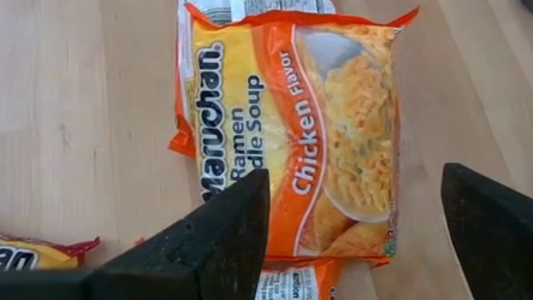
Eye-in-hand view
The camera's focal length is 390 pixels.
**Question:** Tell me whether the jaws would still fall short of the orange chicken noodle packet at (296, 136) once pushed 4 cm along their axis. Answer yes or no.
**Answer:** yes

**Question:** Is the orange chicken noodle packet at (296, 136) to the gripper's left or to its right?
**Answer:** left

